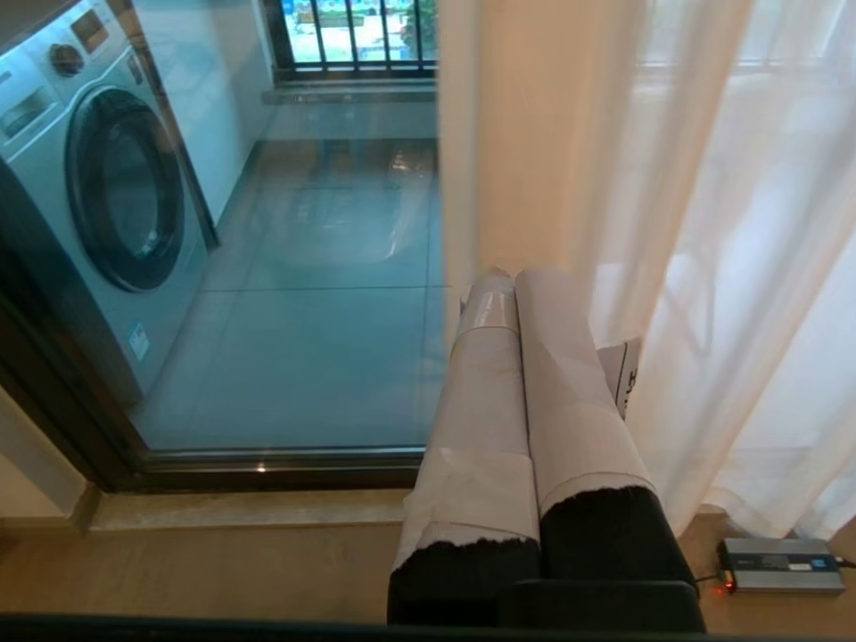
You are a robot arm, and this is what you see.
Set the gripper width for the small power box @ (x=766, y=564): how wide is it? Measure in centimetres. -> 10.6
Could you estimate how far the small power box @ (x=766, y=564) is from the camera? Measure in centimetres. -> 123.0
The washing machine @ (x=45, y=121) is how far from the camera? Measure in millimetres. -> 743
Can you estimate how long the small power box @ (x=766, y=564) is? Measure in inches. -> 9.7
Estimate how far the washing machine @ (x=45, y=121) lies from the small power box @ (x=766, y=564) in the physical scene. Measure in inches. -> 59.1
